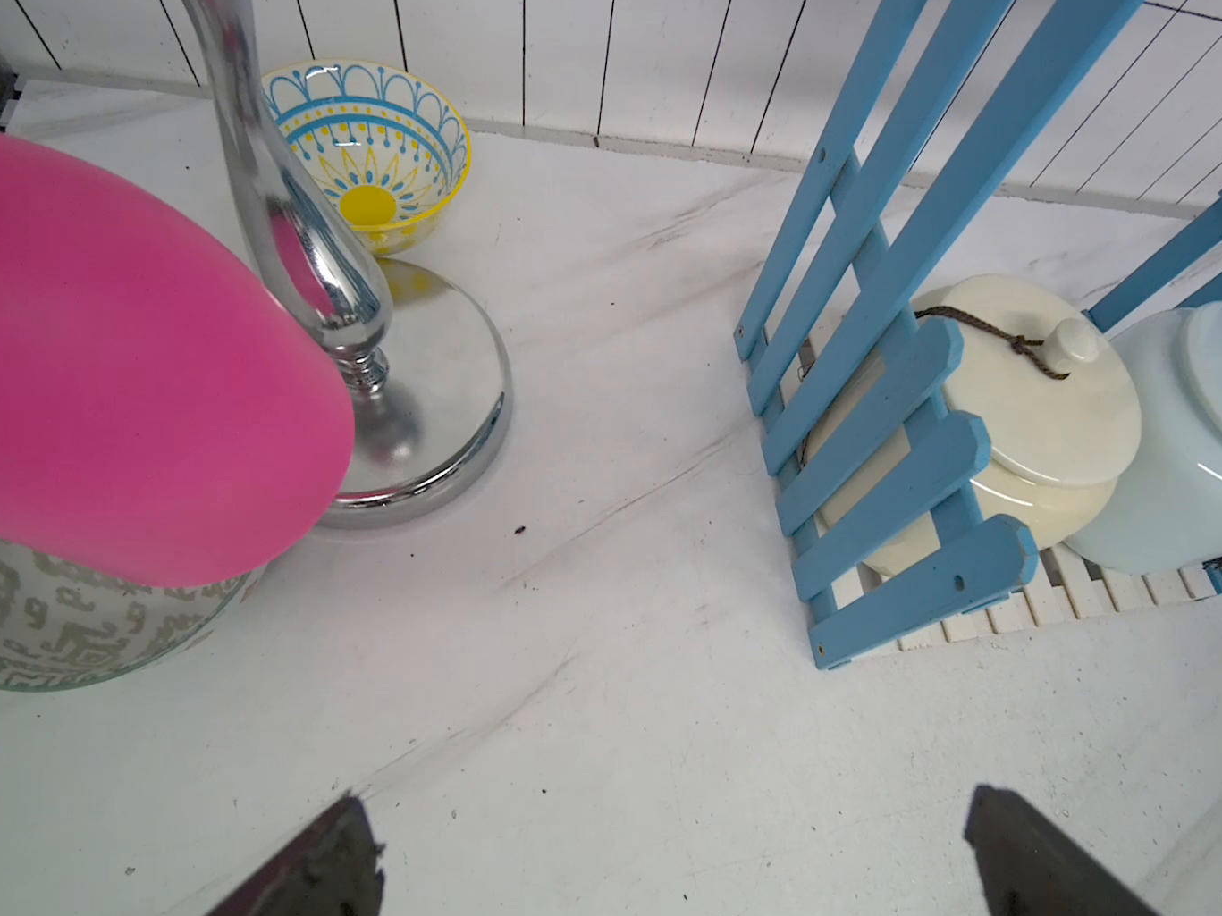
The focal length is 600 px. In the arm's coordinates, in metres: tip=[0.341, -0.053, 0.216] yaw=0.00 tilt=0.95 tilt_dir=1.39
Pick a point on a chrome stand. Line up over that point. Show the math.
Chrome stand: at (426, 375)
Spot straight below the gripper: (553, 805)
Offset right in the picture ≈ -0.082 m
Offset up in the picture ≈ 0.188 m
Picture right, in the arm's axes = (cos(yaw), sin(yaw)) = (cos(0.00), sin(0.00)) = (1.000, 0.000)
Picture up, in the arm's axes = (-sin(yaw), cos(yaw)) = (0.000, 1.000)
Move = offset right * picture right + offset up * picture up = -0.082 * (1.000, 0.000) + 0.188 * (0.000, 1.000) = (-0.082, 0.188) m
Target = tip + move = (0.341, -0.053) + (-0.082, 0.188) = (0.259, 0.135) m
Distance to move = sqrt((-0.082)^2 + 0.188^2) = 0.205 m
Already lined up (within 0.02 m)? 0.205 >= 0.02, so no
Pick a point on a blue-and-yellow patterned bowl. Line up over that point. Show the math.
Blue-and-yellow patterned bowl: at (373, 130)
Spot straight below the gripper: (553, 805)
Offset right in the picture ≈ -0.137 m
Offset up in the picture ≈ 0.340 m
Picture right, in the arm's axes = (cos(yaw), sin(yaw)) = (cos(0.00), sin(0.00)) = (1.000, 0.000)
Picture up, in the arm's axes = (-sin(yaw), cos(yaw)) = (0.000, 1.000)
Move = offset right * picture right + offset up * picture up = -0.137 * (1.000, 0.000) + 0.340 * (0.000, 1.000) = (-0.137, 0.340) m
Target = tip + move = (0.341, -0.053) + (-0.137, 0.340) = (0.204, 0.287) m
Distance to move = sqrt((-0.137)^2 + 0.340^2) = 0.367 m
Already lined up (within 0.02 m)? 0.367 >= 0.02, so no
